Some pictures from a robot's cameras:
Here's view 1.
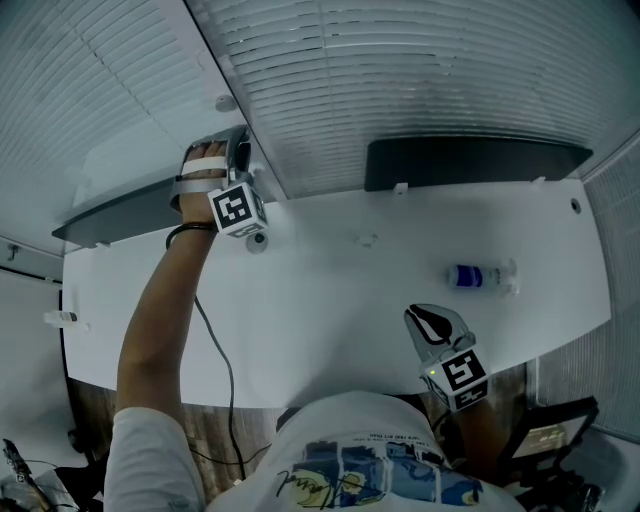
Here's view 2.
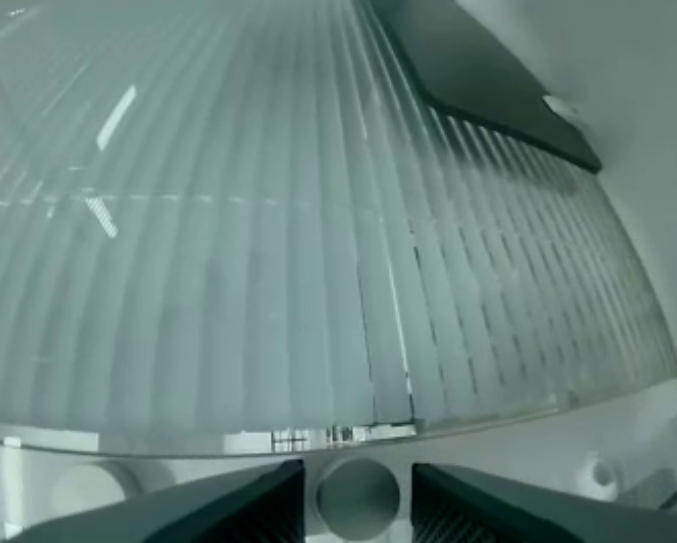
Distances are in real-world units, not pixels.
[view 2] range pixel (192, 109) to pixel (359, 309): 21.9cm
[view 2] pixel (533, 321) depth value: 19.0cm
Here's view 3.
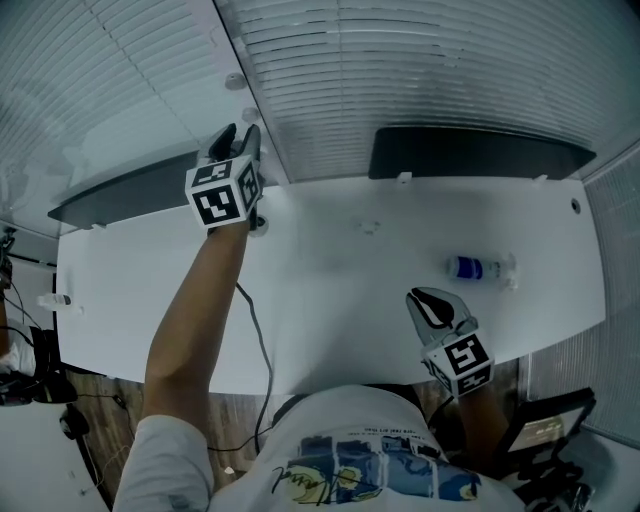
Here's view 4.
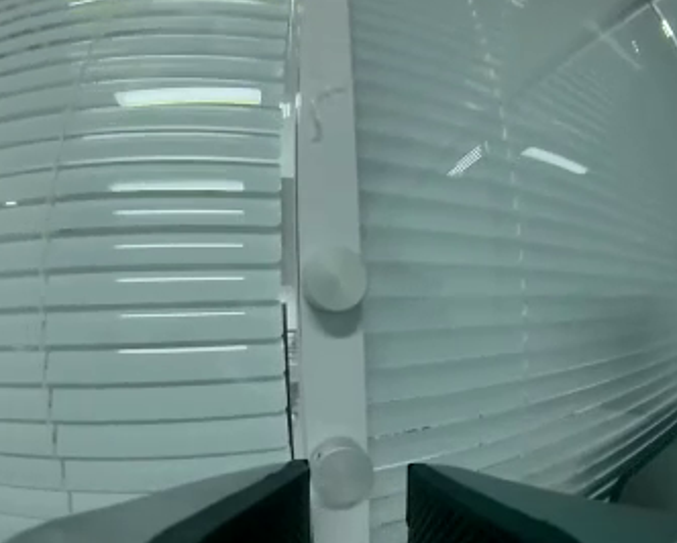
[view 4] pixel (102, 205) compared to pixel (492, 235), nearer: Pixel (102, 205)
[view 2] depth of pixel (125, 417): 11.7cm
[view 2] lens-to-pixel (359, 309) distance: 17.0cm
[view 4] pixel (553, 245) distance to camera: 24.1cm
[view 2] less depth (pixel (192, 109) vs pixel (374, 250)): Pixel (374, 250)
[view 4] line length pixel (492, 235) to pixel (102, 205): 25.2cm
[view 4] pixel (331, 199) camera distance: 16.9cm
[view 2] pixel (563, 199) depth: 27.6cm
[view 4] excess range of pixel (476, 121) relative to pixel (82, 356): 10.7cm
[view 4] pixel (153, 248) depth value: 14.7cm
